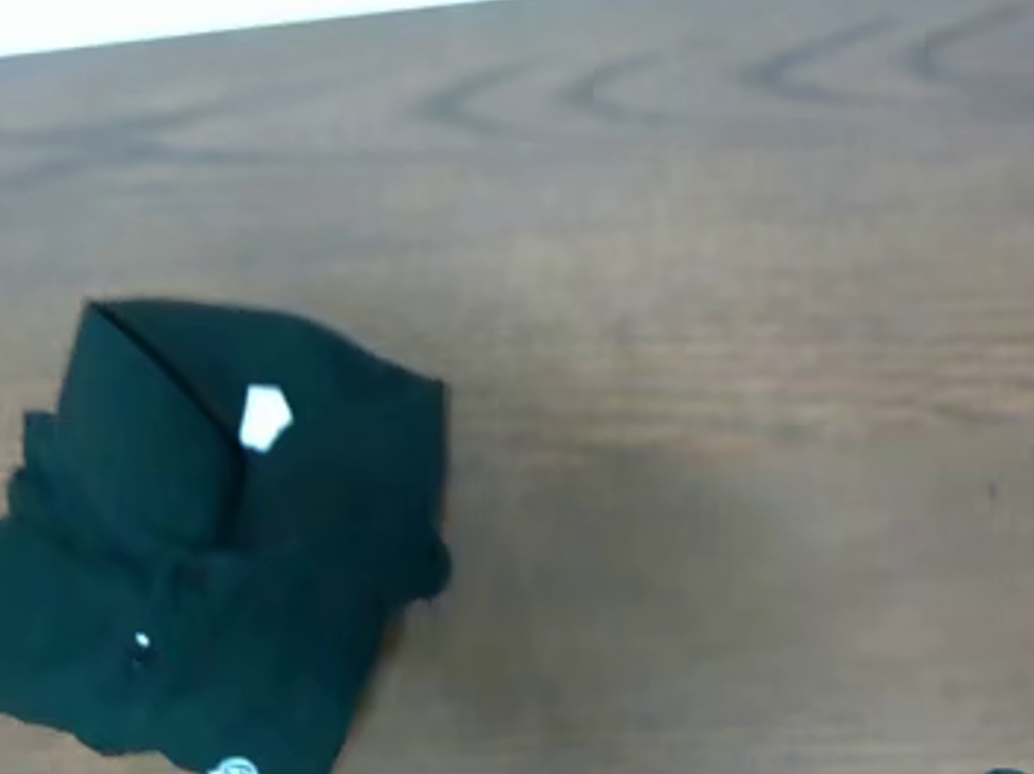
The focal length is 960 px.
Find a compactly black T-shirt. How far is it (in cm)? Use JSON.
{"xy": [199, 562], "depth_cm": 39.4}
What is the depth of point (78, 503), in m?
0.403
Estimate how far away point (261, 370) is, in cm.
45.5
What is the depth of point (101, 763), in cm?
41.6
